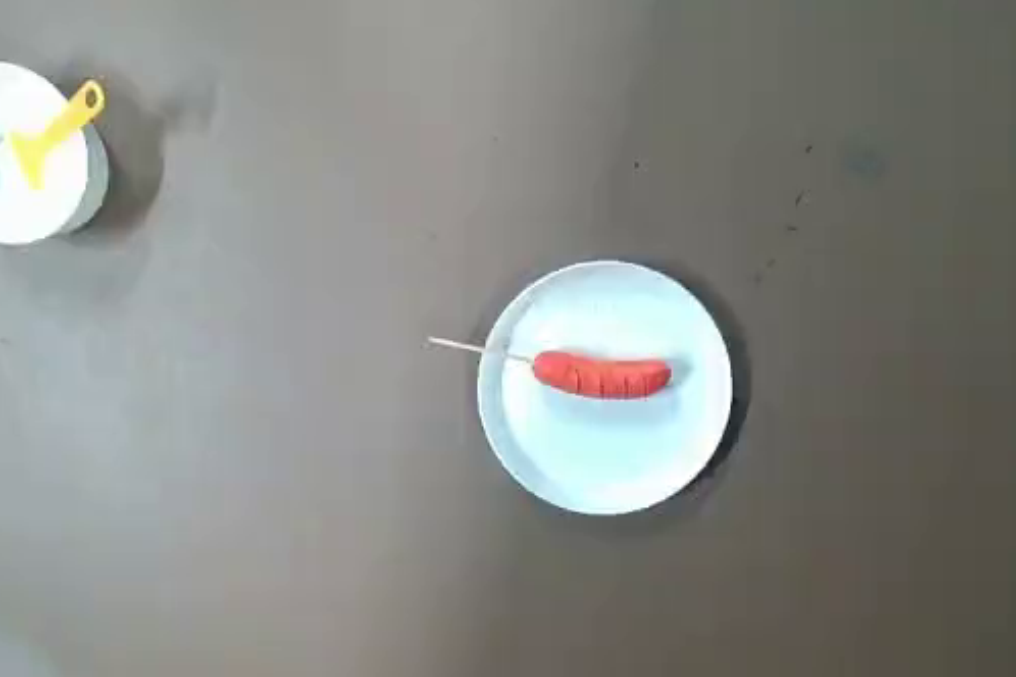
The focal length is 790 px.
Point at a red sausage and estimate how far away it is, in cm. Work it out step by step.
Pixel: (576, 374)
Edge pixels: (532, 370), (669, 382)
Size in pixels = sqrt((669 - 532)**2 + (382 - 370)**2) = 138 px
Physical size ~ 9.7 cm
Depth = focal length * physical size / size in pixels = 790 * 9.7 / 138 = 55.5 cm
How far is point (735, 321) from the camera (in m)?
0.578
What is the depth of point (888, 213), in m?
0.560
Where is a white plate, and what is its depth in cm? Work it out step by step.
Pixel: (588, 455)
Edge pixels: (604, 262), (604, 512)
Size in pixels = 512 - 262 = 250 px
Physical size ~ 18.4 cm
Depth = focal length * physical size / size in pixels = 790 * 18.4 / 250 = 58.1 cm
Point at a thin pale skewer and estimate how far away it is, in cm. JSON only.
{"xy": [449, 343], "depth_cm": 59.0}
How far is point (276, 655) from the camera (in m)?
0.639
